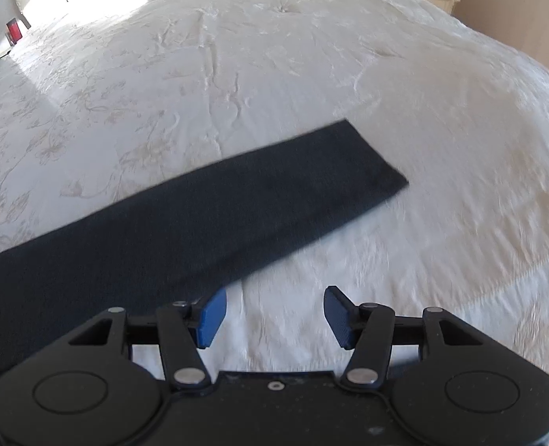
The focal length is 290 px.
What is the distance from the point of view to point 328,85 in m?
0.47

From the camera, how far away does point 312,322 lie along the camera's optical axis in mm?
285

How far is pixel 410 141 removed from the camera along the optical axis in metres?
0.39

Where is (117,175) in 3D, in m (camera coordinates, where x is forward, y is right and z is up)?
(0.378, -0.227, 0.069)

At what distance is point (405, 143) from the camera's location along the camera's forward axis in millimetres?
386

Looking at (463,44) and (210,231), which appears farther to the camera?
(463,44)

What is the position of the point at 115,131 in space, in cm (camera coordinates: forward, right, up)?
(42.5, -26.9, 15.4)

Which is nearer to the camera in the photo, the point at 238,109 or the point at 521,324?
the point at 521,324

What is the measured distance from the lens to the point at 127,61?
547 mm

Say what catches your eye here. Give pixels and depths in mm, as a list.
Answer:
- dark pants (230, 213): 346 mm

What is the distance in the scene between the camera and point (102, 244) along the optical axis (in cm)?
32.6

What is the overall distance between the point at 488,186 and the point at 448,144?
0.290ft

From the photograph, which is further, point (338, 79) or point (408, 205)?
point (338, 79)

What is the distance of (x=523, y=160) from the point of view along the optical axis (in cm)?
29.7

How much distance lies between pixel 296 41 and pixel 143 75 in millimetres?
338

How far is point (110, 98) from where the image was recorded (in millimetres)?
475

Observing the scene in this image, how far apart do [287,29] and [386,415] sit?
0.74 m

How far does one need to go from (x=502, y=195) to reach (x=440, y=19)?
2.119 ft
